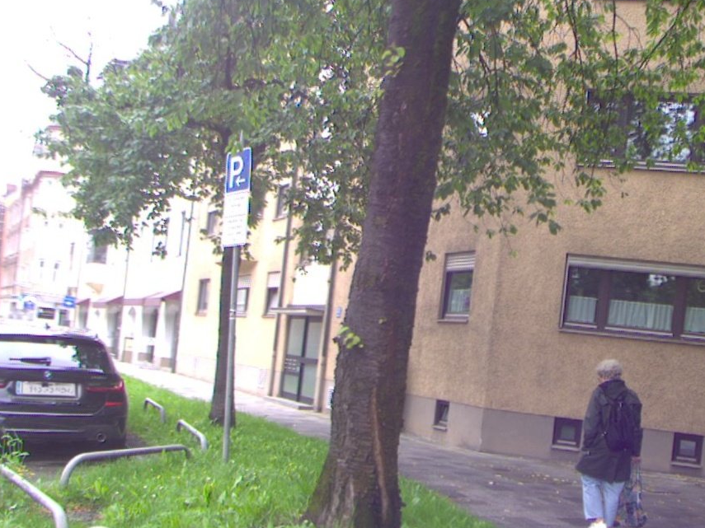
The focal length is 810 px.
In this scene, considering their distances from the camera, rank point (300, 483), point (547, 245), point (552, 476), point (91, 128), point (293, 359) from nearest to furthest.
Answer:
point (300, 483) < point (552, 476) < point (91, 128) < point (547, 245) < point (293, 359)

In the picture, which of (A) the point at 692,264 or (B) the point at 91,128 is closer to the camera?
(B) the point at 91,128

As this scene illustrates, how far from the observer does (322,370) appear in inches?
788

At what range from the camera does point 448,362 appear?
15119 millimetres

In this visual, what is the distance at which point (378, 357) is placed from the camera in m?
5.25

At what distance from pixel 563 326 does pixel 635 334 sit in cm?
122

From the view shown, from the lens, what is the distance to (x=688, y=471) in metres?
12.5

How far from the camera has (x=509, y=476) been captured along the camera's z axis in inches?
412

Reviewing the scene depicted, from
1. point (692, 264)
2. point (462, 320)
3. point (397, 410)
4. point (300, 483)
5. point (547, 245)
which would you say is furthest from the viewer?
point (462, 320)

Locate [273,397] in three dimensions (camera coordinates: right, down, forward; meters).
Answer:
(-2.19, 3.61, 23.07)

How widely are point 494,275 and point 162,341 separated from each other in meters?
24.3

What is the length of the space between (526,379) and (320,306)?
8.57 meters

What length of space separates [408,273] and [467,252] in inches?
395

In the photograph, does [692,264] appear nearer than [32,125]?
No

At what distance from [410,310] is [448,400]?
32.2 ft

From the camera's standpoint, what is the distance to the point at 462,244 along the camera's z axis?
606 inches

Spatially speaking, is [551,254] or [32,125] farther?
[551,254]

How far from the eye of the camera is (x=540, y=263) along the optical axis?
13.9 metres

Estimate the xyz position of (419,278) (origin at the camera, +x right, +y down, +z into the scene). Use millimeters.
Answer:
(451, 89, 5474)

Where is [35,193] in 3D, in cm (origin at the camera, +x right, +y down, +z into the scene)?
(-2944, -603, 8340)

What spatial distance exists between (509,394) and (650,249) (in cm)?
339

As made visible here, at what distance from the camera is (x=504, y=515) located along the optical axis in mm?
7701

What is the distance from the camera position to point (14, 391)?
8825 millimetres
